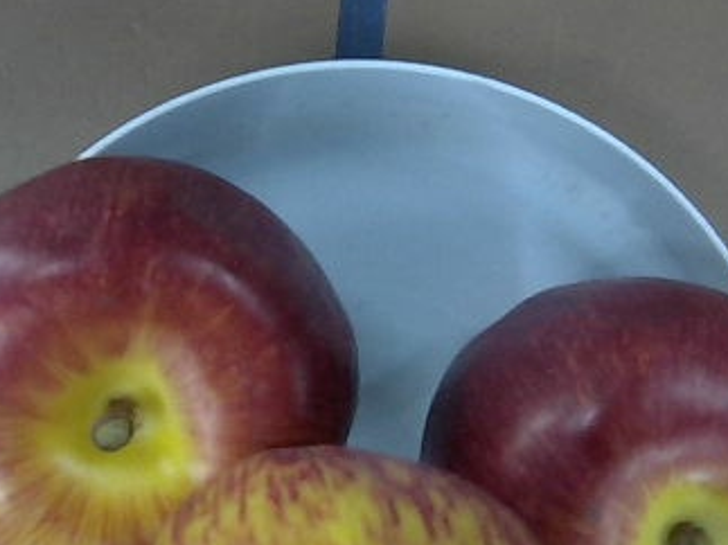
Input: Depth to the point at [427, 386], please. Report lengths in millimetres. Number only.
Output: 231
Input: Who's farther from the camera here, the point at [95, 176] or the point at [199, 118]?
Output: point at [199, 118]
Input: More than 450 millimetres between the camera and the pale blue-grey plate at [463, 174]? Answer none if you can't see it.
Output: no
